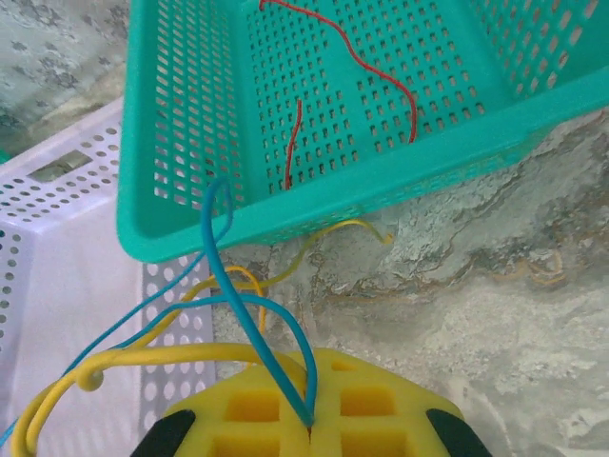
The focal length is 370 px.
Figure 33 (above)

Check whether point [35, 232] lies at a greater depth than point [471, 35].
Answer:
Yes.
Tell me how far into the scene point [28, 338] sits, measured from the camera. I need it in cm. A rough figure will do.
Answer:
37 cm.
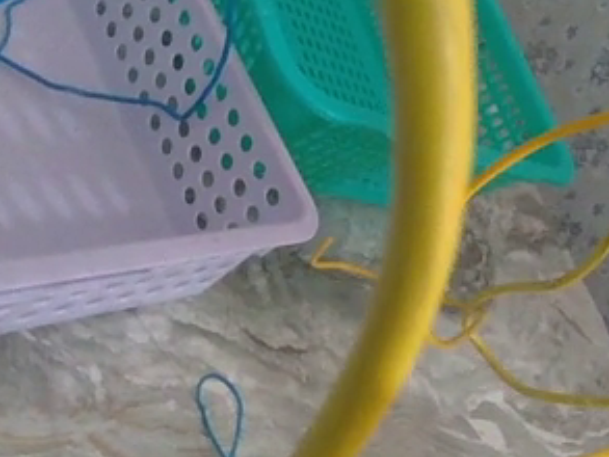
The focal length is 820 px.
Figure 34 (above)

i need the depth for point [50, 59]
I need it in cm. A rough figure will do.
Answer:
43 cm.
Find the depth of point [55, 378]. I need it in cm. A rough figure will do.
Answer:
34 cm.
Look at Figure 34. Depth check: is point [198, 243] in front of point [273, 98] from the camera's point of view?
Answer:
Yes.
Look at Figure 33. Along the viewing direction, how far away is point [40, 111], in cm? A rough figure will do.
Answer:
50 cm.
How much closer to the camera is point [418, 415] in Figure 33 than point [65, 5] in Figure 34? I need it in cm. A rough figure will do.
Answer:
40 cm.
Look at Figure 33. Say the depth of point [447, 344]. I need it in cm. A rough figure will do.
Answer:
21 cm.
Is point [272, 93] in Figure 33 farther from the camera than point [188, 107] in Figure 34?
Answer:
No.
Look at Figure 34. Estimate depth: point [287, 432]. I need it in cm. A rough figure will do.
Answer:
40 cm.
